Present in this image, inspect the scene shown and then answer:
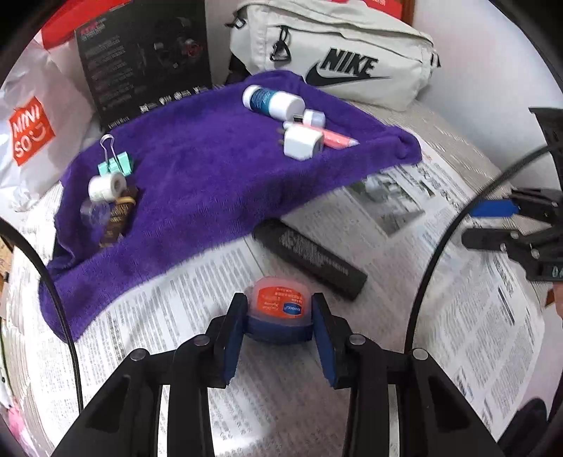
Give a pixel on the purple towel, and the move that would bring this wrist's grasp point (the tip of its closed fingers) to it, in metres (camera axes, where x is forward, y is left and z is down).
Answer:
(211, 176), offset (0.049, 0.059, -0.095)

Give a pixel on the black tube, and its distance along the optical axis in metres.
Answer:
(310, 258), 0.132 metres

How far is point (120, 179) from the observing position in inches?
6.40

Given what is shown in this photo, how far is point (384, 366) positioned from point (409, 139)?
0.213 m

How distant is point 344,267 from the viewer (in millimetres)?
130

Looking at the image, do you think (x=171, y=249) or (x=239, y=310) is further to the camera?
(x=171, y=249)

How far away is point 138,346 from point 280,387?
0.309ft

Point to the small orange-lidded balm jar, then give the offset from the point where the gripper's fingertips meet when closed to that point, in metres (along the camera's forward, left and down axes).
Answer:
[279, 309], offset (-0.025, -0.001, -0.002)

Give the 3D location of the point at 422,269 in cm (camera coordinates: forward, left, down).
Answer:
(13.7, -11.0, 1.9)

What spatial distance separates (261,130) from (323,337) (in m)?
0.218

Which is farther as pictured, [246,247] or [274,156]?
[274,156]

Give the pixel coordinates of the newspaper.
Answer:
(457, 316)

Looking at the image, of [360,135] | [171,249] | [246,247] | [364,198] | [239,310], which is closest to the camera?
[239,310]

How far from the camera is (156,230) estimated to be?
0.113m

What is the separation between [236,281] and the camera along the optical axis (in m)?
0.136

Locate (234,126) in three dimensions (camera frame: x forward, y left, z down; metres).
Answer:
(0.226, 0.052, -0.140)

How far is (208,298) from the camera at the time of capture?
129 millimetres

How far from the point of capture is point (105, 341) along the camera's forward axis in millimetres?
107

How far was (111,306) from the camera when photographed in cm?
12.1

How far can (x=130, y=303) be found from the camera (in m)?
0.123

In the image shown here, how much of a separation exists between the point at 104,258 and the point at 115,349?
0.065 m
